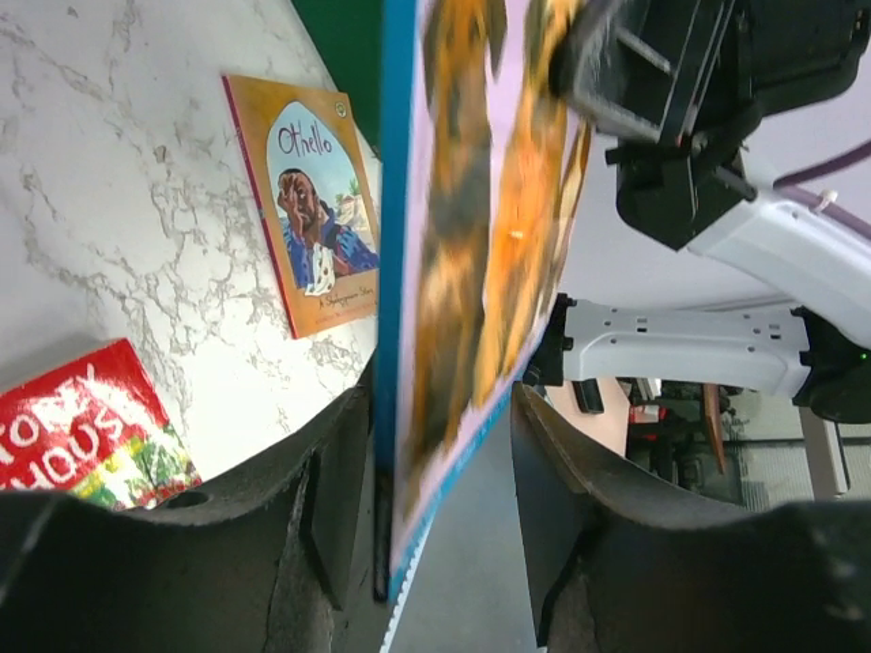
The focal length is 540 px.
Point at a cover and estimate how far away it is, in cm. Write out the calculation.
Pixel: (297, 132)
Edges: (284, 84), (347, 319)
Apparent span = √((347 - 284)² + (319 - 84)²) = 243 px
True span ≈ 19.5 cm
Depth = focal length × true span / apparent span = 540 × 19.5 / 243 = 43.3 cm
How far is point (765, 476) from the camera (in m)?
3.386
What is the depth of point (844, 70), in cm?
24.9
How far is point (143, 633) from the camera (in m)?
0.046
